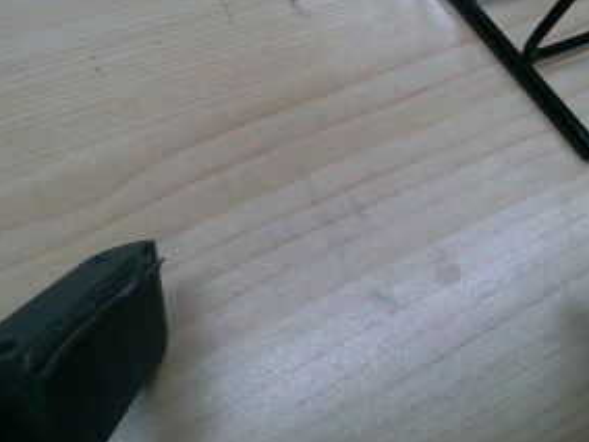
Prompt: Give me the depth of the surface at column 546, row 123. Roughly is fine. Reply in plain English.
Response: Somewhere near 121 millimetres.

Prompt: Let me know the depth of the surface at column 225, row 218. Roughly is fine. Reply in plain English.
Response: It's roughly 118 millimetres from the lens.

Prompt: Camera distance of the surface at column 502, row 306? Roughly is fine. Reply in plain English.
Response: Somewhere near 101 millimetres.

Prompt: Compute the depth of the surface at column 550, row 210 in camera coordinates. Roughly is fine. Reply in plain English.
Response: It's roughly 110 millimetres from the lens.

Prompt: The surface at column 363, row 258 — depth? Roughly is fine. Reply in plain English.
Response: It's roughly 110 millimetres from the lens.

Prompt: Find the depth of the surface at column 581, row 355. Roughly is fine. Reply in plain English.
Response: It's about 95 millimetres away.

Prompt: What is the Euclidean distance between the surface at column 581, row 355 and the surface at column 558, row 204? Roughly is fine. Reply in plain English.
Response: The distance is about 38 millimetres.

